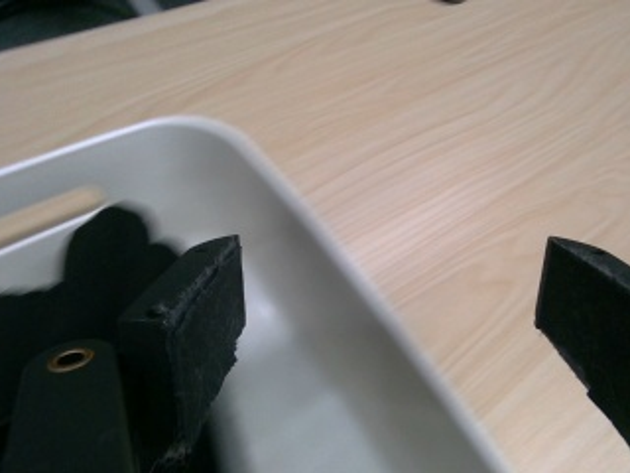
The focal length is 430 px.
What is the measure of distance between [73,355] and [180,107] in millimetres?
297

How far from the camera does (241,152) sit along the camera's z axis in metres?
0.197

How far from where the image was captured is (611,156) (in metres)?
0.342

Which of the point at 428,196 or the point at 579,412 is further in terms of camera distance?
the point at 428,196

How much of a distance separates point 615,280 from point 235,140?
159 millimetres

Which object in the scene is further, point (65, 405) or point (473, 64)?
point (473, 64)

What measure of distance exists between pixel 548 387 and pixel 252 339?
177mm

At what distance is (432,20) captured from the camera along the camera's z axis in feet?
1.363

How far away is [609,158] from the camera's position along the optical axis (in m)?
0.341

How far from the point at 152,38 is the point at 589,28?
0.443 m

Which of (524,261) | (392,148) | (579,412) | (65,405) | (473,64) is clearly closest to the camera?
(65,405)

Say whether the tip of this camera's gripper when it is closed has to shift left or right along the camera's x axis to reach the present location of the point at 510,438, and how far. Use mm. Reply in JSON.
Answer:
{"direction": "right", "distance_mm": 89}

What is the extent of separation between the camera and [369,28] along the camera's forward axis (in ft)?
1.313

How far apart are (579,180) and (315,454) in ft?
0.936

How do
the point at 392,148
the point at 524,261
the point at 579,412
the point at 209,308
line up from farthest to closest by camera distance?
the point at 392,148
the point at 524,261
the point at 579,412
the point at 209,308

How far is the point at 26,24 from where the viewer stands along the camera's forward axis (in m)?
0.384

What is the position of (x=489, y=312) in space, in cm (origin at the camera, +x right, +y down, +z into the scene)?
(11.2, 4.9, 26.4)

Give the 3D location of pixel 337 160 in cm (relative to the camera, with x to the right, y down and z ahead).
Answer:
(1.8, -5.6, 31.8)

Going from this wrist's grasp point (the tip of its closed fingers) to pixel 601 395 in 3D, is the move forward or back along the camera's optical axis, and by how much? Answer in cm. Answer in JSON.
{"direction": "back", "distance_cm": 3.7}

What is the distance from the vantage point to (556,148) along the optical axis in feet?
1.119

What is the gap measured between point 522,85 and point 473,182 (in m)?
0.137

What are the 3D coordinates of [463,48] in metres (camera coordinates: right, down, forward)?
(0.143, -0.181, 0.399)

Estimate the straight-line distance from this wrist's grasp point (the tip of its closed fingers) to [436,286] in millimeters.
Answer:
171

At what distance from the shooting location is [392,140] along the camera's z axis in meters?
0.331

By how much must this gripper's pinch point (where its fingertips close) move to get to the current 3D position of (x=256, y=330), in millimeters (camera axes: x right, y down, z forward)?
(-53, 46, 138)

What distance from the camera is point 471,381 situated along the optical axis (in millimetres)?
243

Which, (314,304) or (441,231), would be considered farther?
(441,231)
